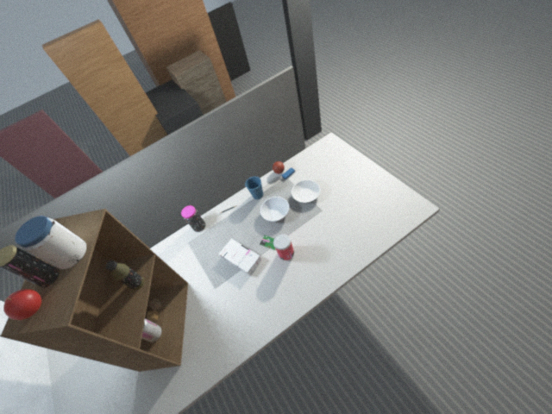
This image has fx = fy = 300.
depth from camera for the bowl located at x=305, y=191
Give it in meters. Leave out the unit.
1.5
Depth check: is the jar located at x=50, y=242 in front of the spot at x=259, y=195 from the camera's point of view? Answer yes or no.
yes
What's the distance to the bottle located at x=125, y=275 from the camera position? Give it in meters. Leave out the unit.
1.0
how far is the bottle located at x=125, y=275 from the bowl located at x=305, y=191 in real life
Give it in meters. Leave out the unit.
0.9
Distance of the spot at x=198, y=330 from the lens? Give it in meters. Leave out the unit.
1.2
